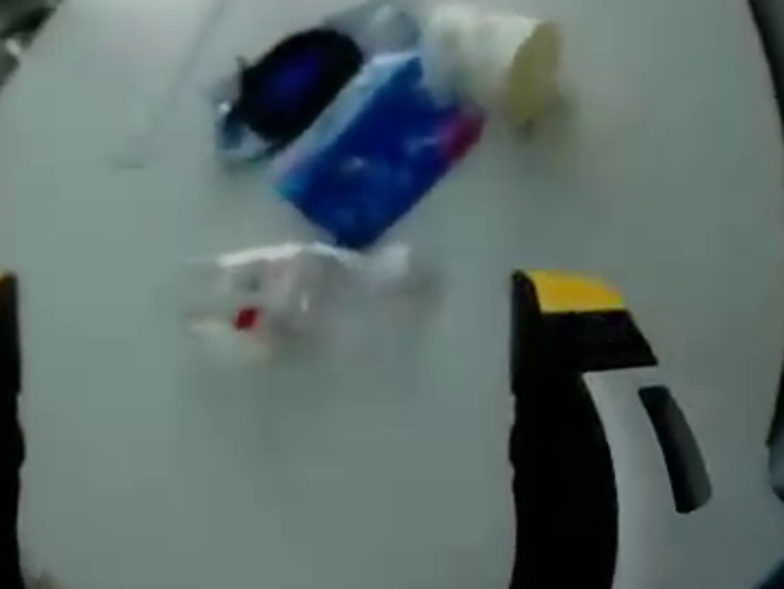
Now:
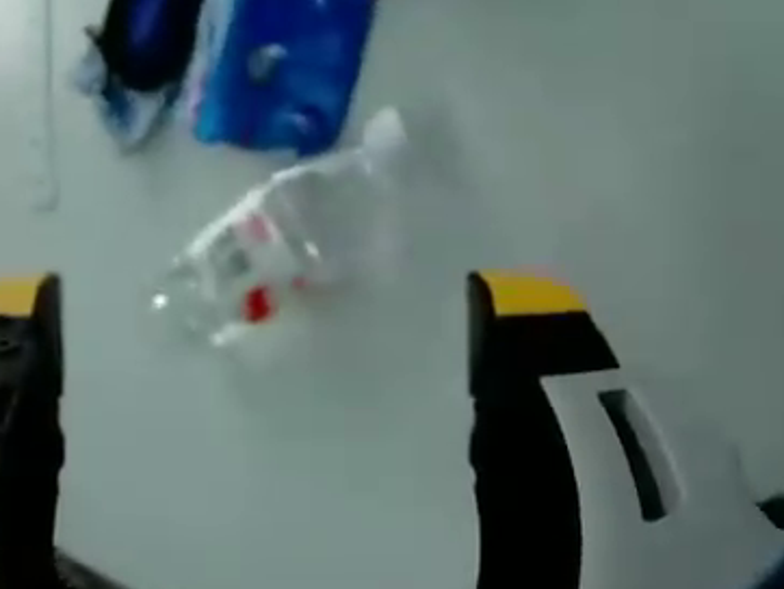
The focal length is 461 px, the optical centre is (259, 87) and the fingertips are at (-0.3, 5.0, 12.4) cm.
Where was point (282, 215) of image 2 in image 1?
[300, 272]
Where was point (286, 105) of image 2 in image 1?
[349, 206]
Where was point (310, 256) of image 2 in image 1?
[301, 309]
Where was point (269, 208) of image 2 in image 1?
[294, 263]
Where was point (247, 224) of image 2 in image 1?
[274, 264]
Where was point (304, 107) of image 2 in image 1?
[358, 214]
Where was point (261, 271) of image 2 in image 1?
[264, 299]
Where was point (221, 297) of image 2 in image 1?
[227, 304]
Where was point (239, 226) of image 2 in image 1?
[267, 262]
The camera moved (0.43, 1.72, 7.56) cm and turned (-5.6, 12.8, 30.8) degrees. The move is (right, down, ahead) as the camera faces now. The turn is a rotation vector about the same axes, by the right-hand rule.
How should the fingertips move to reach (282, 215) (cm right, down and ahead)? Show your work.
Same point in image 1: (300, 272)
Lens distortion: too large to triangulate
Estimated depth: about 18.9 cm
Right of the camera: about 1.0 cm
Down from the camera: about 5.4 cm
From the fingertips = (right, down, depth) - fingertips = (1.0, 5.4, 18.9) - (-0.3, 5.0, 12.4) = (1.3, 0.4, 6.5) cm
Would the fingertips close on that exact spot? no
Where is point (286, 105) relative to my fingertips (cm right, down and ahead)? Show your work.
Same point in image 1: (349, 206)
Lens distortion: too large to triangulate
Estimated depth: about 23.2 cm
Right of the camera = (x - centre x) * depth / focal length = (286 - 259) * 23.2 / 461 = 1.4 cm
Down from the camera = (y - centre y) * depth / focal length = (105 - 87) * 23.2 / 461 = 0.9 cm
From the fingertips = (right, down, depth) - fingertips = (1.4, 0.9, 23.2) - (-0.3, 5.0, 12.4) = (1.7, -4.1, 10.8) cm
Would the fingertips close on that exact spot? no
